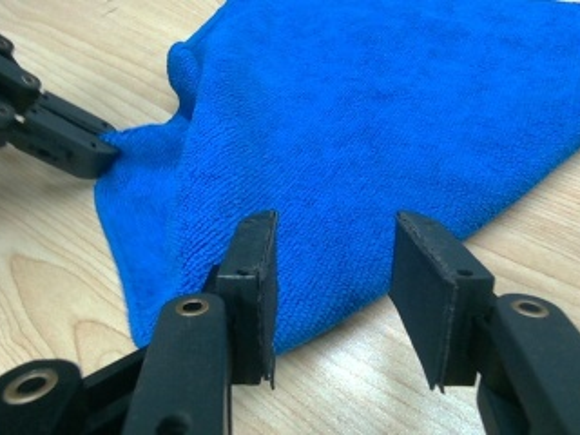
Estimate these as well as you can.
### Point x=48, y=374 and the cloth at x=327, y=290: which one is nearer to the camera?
point x=48, y=374

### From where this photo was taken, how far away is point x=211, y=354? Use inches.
2.3 inches

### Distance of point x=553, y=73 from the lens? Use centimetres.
20.0 centimetres

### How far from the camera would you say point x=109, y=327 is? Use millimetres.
155 millimetres

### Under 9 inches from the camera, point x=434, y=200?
yes

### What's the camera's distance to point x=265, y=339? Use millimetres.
77 millimetres

